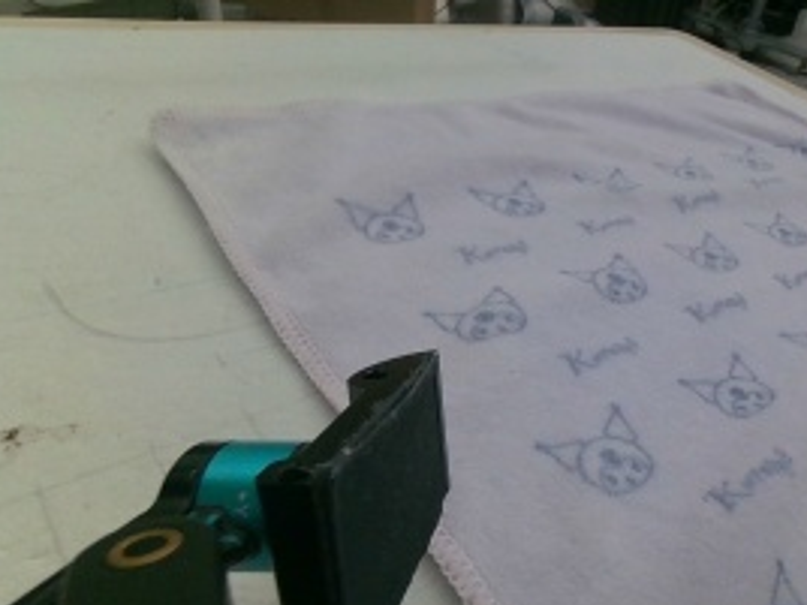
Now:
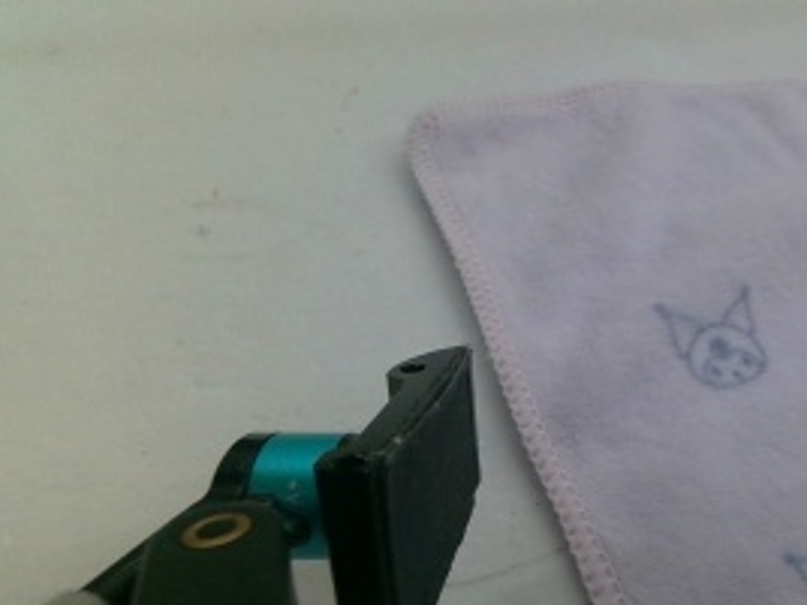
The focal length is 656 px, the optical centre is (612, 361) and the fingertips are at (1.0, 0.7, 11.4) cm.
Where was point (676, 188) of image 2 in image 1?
[371, 156]
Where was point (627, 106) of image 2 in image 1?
[332, 114]
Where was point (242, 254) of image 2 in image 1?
[13, 194]
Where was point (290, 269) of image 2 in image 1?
[55, 202]
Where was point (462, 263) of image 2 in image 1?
[198, 198]
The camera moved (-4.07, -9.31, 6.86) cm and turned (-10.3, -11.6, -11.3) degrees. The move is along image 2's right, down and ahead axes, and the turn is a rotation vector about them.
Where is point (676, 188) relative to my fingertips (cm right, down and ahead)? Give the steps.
In image 1: (371, 156)
Lens distortion: small
Without the rotation = (371, 156) rotated by (10.3, 11.6, 11.3) degrees = (557, -2)
Shift in y = -2 − 188 = -190 px
Pixels from centre = -2 − 361 = -363 px
Depth = (focal length × move down − pixels from centre × move ahead) ÷ shift = (656 × (-9.31) − (-363) × 6.86) ÷ (-190) = (-6107.36 − (-2490.18)) ÷ (-190) = -3617.18 ÷ (-190) = 19.0 cm
Right of the camera = (x − centre x) × depth ÷ focal length = (676 − 612) × 19.0 ÷ 656 = 1.9 cm
Down from the camera = (y − centre y) × depth ÷ focal length = (188 − 361) × 19.0 ÷ 656 = -5.0 cm
Offset = (right, down, depth) − fingertips = (1.9, -5.0, 19.0) − (1.0, 0.7, 11.4) = (0.9, -5.7, 7.6) cm
Between the fingers? no
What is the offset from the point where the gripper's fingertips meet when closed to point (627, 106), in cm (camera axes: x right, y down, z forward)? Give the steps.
In image 1: (332, 114)
Lens distortion: small
Without the rotation = (332, 114) rotated by (10.3, 11.6, 11.3) degrees = (525, -53)
Shift in y = -53 − 106 = -159 px
Pixels from centre = -53 − 361 = -414 px
Depth = (focal length × move down − pixels from centre × move ahead) ÷ shift = (656 × (-9.31) − (-414) × 6.86) ÷ (-159) = (-6107.36 − (-2840.04)) ÷ (-159) = -3267.32 ÷ (-159) = 20.5 cm
Right of the camera = (x − centre x) × depth ÷ focal length = (627 − 612) × 20.5 ÷ 656 = 0.5 cm
Down from the camera = (y − centre y) × depth ÷ focal length = (106 − 361) × 20.5 ÷ 656 = -8.0 cm
Offset = (right, down, depth) − fingertips = (0.5, -8.0, 20.5) − (1.0, 0.7, 11.4) = (-0.5, -8.7, 9.1) cm
Between the fingers? no
